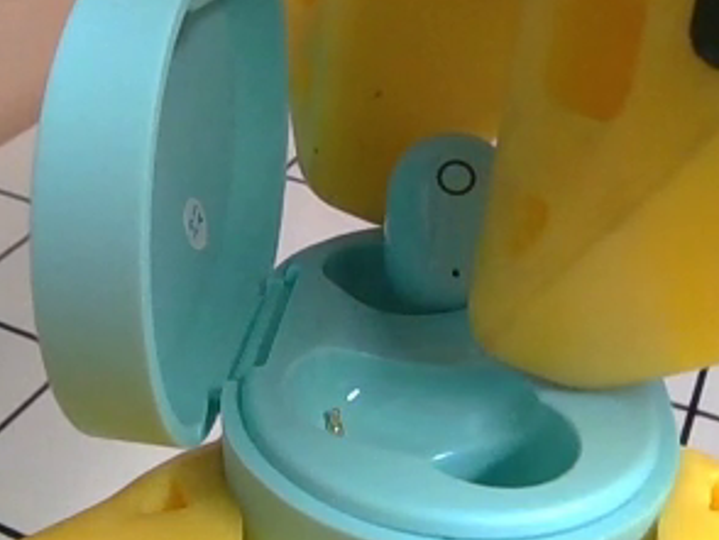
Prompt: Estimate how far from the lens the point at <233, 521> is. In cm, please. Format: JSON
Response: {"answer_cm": 7.8}

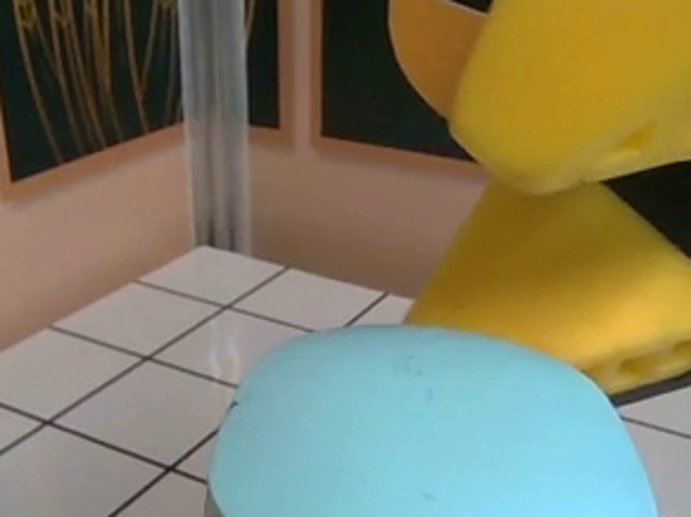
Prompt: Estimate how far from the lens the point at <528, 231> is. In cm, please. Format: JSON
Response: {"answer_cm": 16.9}

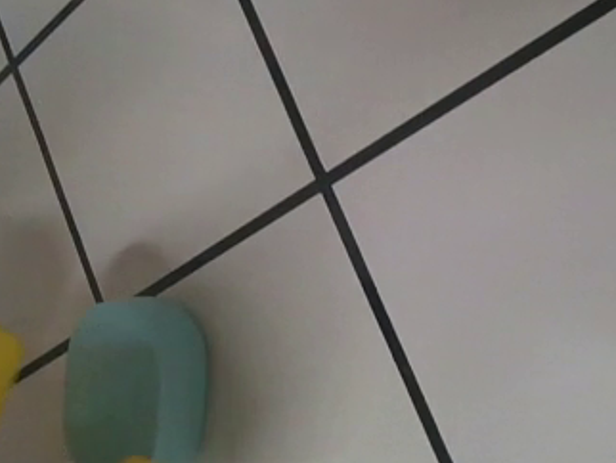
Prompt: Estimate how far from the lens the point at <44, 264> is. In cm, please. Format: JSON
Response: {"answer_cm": 27.9}

